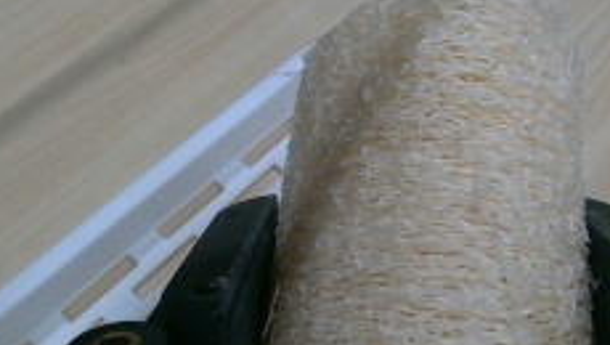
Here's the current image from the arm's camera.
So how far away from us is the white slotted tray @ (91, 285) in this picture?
15.9cm
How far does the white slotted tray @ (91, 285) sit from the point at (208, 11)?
10.8cm
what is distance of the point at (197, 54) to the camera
20.7cm
